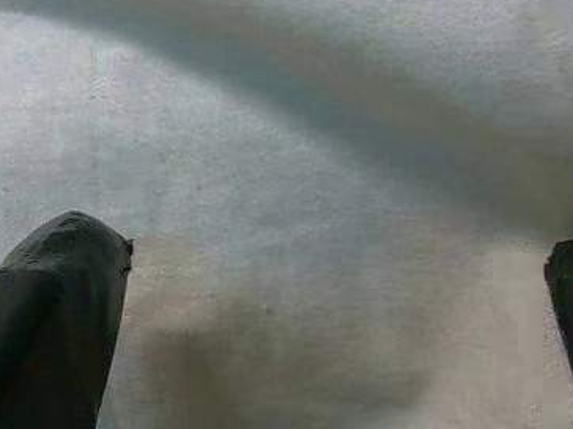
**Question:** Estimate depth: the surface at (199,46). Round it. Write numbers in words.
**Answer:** Four inches.

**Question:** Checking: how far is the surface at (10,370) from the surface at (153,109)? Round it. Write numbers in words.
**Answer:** Two inches.

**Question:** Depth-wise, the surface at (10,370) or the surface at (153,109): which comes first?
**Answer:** The surface at (10,370).

